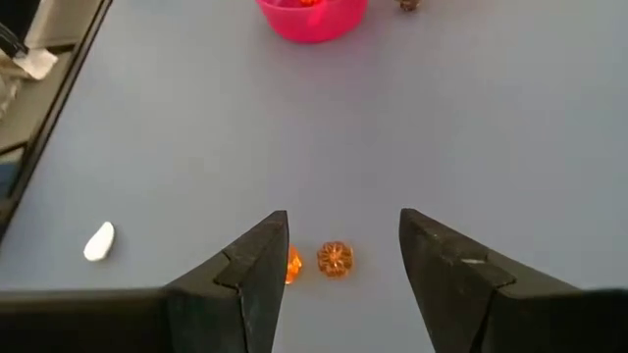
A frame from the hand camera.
- The pink bowl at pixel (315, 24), left or right of the fingertips, and how much?
- left 6 millimetres
- How much higher or lower than the tool line is the pink bowl, as seen by the wrist camera?
- up 83 millimetres
- how far forward along the tool axis is the pink bowl relative to the finger tips
- 217 millimetres
- How much higher or lower than the tool line is the orange bead at pixel (335, 255), as seen by the wrist camera?
- down 62 millimetres
- Along the line the hand is pointing, how far ahead of the fingertips does the orange bead at pixel (335, 255) lie?
- 75 millimetres
